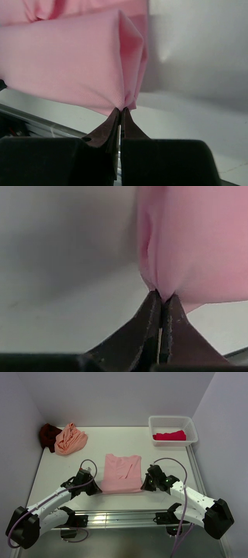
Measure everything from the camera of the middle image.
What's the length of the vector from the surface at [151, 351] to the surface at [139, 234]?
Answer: Approximately 3.7in.
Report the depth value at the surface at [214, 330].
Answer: Approximately 10.0in.
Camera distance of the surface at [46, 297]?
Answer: Approximately 6.7in.
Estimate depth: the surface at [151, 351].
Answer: Approximately 3.3in.
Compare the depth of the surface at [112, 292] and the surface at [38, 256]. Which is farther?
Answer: The surface at [112, 292].
